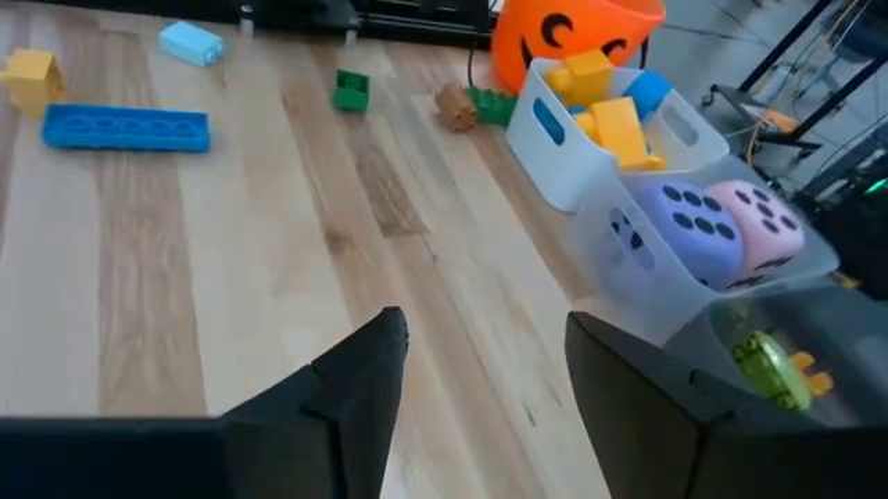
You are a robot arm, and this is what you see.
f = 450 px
The axial distance from the jaws to the green block seen at (353, 82) is 353 mm.
Distance from the claw tips to the pink die is estimated at 370 mm.
Measured from the fingertips, the long blue brick seen at (93, 126) is 340 mm away.
